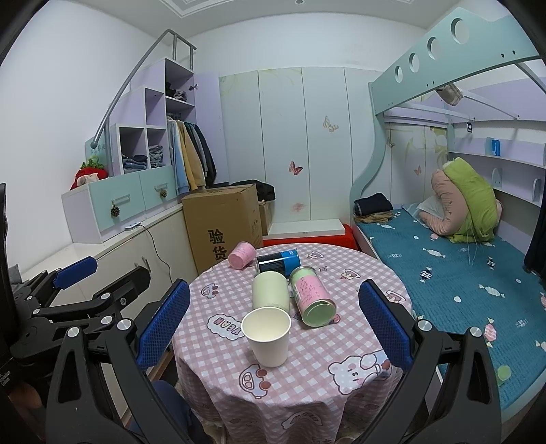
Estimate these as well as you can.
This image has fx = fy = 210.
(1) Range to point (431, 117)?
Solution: 145cm.
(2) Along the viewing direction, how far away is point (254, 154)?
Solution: 186cm.
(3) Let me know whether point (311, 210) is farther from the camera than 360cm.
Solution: No.
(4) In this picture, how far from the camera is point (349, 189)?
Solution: 185cm.
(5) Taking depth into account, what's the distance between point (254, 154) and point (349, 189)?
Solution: 93cm.
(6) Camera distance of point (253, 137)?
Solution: 181cm.
